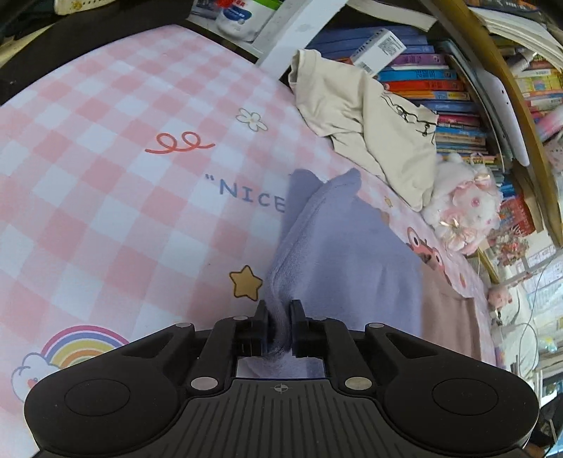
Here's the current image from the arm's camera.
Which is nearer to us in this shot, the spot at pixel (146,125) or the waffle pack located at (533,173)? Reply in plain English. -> I don't see any waffle pack in this image.
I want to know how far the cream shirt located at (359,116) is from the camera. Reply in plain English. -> It's roughly 35.6 centimetres from the lens.
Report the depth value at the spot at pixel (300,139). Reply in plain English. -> Roughly 30.6 centimetres.
